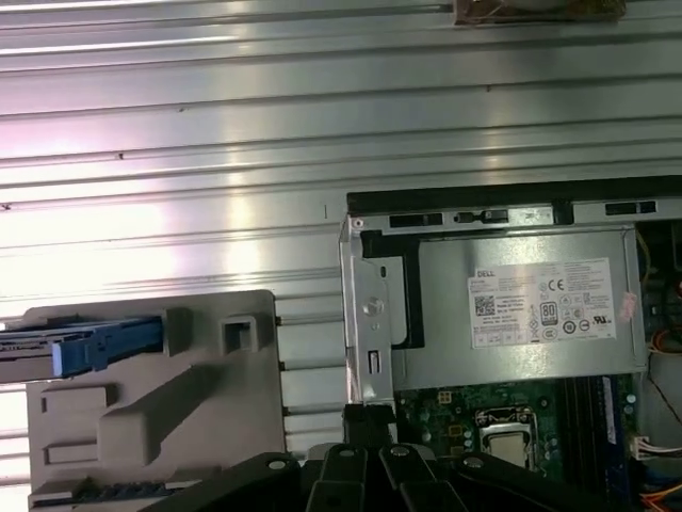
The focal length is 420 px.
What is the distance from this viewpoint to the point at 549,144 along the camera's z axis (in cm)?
38.5

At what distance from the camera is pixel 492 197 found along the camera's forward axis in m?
0.211

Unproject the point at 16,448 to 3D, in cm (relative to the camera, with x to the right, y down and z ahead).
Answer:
(-28.1, 16.2, 36.4)

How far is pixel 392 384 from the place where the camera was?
216mm

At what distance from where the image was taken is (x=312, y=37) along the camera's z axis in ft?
1.260

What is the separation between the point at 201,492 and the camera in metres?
0.095

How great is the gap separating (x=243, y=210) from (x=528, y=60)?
11.65 inches

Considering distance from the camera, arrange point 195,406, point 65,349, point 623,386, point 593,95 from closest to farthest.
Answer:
point 65,349 < point 195,406 < point 623,386 < point 593,95

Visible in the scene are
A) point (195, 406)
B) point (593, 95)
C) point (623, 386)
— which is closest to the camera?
point (195, 406)

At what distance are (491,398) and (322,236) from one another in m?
0.203

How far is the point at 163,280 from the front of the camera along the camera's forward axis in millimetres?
373

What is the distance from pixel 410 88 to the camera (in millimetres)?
384

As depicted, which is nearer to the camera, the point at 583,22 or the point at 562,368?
the point at 562,368

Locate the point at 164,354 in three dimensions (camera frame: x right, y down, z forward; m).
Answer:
(-0.150, 0.079, 0.361)

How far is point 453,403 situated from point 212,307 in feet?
0.731

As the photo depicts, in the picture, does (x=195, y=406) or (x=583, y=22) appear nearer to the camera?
(x=195, y=406)

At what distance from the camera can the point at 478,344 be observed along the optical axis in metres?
0.220

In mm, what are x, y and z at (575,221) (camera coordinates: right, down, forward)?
(121, -21, 215)

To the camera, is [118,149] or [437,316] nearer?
[437,316]

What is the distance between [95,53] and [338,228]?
273mm

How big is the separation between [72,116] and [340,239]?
0.267 m

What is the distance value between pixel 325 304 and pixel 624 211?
0.766 ft

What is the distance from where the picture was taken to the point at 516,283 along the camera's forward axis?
22.1 centimetres
